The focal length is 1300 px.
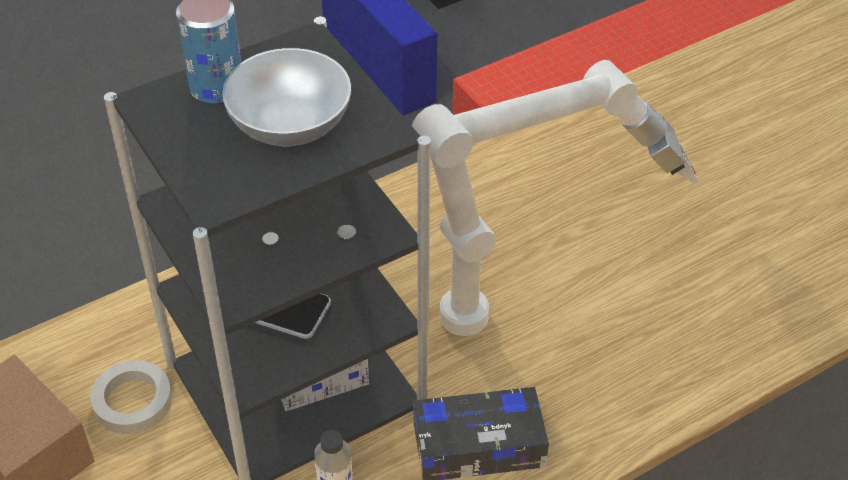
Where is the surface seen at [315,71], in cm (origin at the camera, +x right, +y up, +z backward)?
(-13.0, 20.1, -155.6)

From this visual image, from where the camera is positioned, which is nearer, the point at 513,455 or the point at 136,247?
the point at 513,455

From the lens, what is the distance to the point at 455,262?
1913 millimetres

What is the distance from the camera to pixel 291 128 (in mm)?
1527

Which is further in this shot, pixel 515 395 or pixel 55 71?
pixel 55 71

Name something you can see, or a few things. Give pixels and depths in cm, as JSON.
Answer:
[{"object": "bowl", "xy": [287, 96], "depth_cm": 156.2}, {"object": "box", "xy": [480, 434], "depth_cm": 181.4}]

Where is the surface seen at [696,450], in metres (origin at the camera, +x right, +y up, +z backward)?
(0.591, -0.456, -2.823)

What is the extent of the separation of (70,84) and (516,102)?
7.047ft

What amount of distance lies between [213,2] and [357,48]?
214.6 cm

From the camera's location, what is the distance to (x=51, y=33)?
3.767m

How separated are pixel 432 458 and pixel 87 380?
54.7cm

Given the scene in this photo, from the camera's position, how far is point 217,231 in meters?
1.435

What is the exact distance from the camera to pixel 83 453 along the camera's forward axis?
71.72 inches

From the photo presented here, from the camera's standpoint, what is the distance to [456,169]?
1.738 metres

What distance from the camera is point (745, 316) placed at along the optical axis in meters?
2.037

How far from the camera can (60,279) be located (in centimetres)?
314.1

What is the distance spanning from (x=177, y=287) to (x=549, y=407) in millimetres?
568

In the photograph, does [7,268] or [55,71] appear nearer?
[7,268]
